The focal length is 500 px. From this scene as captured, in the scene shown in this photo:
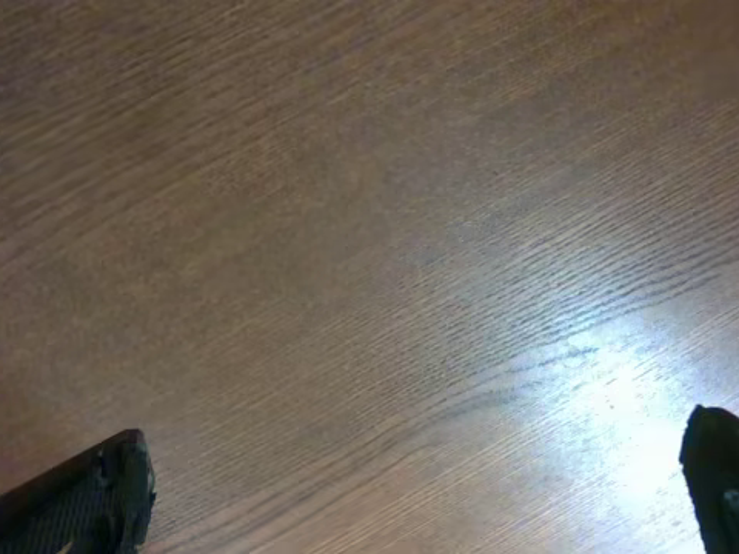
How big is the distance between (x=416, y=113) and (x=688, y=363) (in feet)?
0.664

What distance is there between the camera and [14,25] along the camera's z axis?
0.188m

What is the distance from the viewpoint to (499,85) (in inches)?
8.56

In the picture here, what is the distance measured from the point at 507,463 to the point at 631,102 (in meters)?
0.192

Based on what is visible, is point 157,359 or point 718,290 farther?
point 718,290

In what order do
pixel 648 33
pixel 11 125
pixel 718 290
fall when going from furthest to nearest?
pixel 718 290, pixel 648 33, pixel 11 125

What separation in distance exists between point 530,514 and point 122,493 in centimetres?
24.8

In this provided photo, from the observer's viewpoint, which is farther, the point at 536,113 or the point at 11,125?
the point at 536,113

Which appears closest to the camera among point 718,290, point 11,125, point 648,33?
point 11,125

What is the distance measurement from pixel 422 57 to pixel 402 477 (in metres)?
0.201

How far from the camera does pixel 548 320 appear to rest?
0.247 m

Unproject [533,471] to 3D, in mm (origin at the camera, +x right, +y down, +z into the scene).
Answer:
(89, 106, 266)

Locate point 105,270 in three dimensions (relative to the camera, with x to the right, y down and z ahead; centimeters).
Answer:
(-10.9, -0.3, 21.2)

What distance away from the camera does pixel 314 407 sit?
0.785 ft

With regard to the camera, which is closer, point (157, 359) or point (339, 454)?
point (157, 359)

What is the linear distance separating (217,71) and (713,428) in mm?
200

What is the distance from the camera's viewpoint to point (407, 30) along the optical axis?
8.16 inches

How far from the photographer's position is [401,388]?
0.244 metres

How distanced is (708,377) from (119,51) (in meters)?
0.329

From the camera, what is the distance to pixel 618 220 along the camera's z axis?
24.0cm

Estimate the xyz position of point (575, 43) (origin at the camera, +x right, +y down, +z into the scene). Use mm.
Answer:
(92, -105, 218)

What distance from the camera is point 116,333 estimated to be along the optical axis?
21.8 centimetres

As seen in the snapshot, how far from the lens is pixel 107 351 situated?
0.220 m
